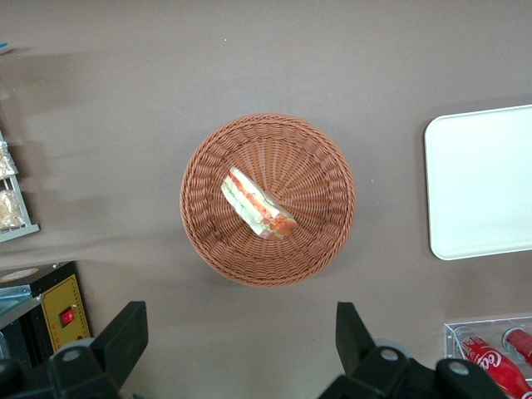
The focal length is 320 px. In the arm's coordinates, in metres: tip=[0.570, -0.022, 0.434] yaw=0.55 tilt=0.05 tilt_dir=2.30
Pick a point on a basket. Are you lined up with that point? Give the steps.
Basket: at (209, 241)
Going straight down, the gripper lands at: (260, 214)
Offset right in the picture: about -0.094 m
Offset up in the picture: about -0.062 m
Picture right, in the arm's axes = (cos(yaw), sin(yaw)) = (cos(0.55), sin(0.55)) = (0.853, 0.523)
Picture up, in the arm's axes = (-sin(yaw), cos(yaw)) = (-0.523, 0.853)
Move = offset right * picture right + offset up * picture up = -0.094 * (0.853, 0.523) + (-0.062) * (-0.523, 0.853) = (-0.048, -0.102) m
Goal = tip + move = (0.570, -0.022) + (-0.048, -0.102) = (0.522, -0.124) m
Distance to move = sqrt((-0.048)^2 + (-0.102)^2) = 0.113 m
Lined up (within 0.02 m)? 0.113 >= 0.02, so no
